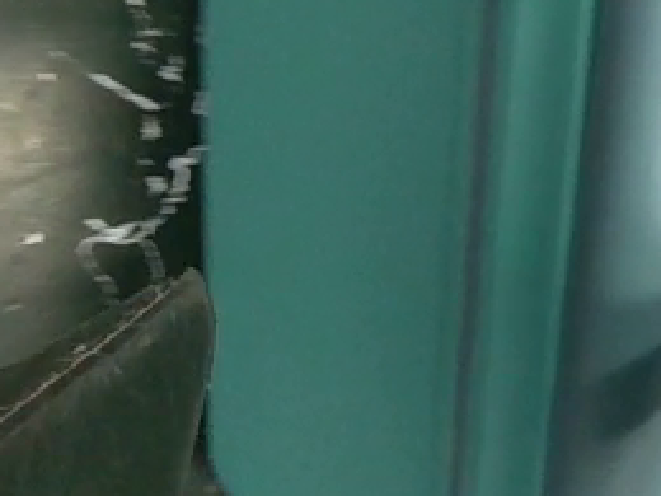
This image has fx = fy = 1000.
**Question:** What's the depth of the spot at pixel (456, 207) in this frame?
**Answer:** 15.1 cm.

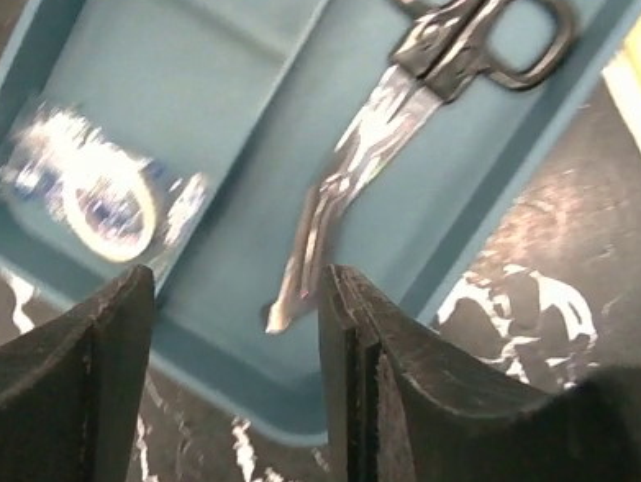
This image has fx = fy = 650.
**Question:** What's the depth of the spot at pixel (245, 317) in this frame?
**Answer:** 23.4 cm.

